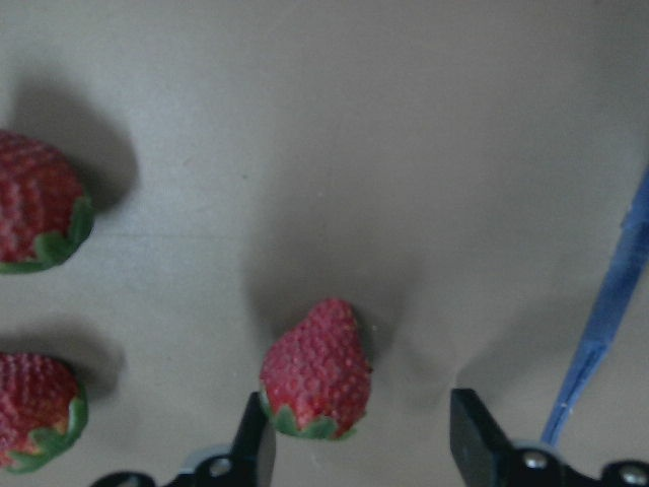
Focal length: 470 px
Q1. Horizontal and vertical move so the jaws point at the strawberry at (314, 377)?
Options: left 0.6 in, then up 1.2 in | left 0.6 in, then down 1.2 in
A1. left 0.6 in, then up 1.2 in

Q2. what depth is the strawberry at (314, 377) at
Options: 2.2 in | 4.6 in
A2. 4.6 in

